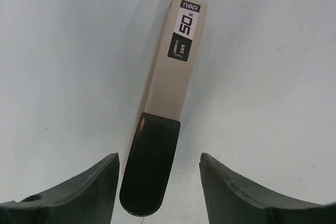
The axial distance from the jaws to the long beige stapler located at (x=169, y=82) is 3.4 centimeters.
